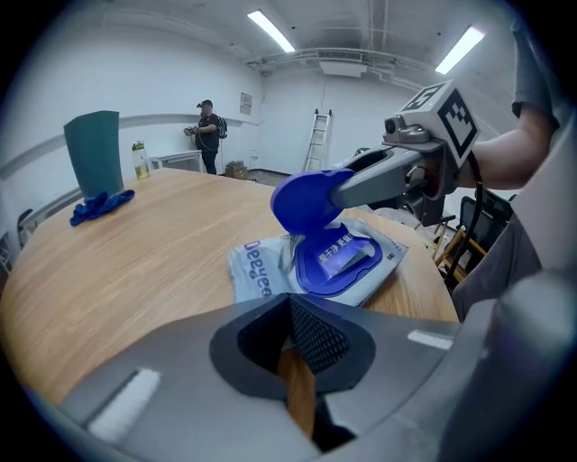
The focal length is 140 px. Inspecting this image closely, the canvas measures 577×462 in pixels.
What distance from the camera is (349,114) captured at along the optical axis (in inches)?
98.14

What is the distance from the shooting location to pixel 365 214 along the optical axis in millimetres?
295

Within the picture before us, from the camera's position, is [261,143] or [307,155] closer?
[307,155]

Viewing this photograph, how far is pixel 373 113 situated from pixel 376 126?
1.096 ft

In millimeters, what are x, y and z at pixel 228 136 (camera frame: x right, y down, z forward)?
(-1438, -2229, 2839)

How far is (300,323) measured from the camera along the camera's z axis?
78 mm

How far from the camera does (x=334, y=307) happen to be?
75 mm

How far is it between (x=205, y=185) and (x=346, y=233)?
389 millimetres

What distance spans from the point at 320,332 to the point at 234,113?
13.297ft

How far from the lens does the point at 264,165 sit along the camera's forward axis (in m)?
3.987

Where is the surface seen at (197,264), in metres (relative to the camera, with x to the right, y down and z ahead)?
(-0.096, 0.041, 0.129)

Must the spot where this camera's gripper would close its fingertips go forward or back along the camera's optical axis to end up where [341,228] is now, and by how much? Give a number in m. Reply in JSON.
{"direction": "forward", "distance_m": 0.035}

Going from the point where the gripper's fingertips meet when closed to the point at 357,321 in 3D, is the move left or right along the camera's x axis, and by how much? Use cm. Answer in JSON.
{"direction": "right", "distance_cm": 2.6}

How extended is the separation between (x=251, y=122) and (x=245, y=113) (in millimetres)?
319

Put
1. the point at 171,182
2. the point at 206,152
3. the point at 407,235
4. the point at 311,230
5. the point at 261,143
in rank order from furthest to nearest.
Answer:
the point at 261,143 → the point at 206,152 → the point at 171,182 → the point at 407,235 → the point at 311,230

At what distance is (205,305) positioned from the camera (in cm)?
9.5

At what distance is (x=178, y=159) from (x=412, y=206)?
2.771 meters

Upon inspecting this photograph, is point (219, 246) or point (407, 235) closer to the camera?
point (219, 246)

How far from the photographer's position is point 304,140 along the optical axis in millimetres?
3193

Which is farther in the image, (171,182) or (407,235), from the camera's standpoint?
(171,182)

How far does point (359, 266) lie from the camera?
11.4 centimetres

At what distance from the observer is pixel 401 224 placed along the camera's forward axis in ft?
0.903

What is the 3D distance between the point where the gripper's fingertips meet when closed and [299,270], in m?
0.018

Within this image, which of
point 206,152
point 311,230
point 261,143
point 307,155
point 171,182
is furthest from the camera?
point 261,143

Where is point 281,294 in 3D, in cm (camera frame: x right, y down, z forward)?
(-0.4, 5.6, 10.6)

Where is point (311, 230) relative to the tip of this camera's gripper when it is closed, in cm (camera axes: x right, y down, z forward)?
(1.7, -5.0, 2.9)

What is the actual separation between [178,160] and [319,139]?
3.118m
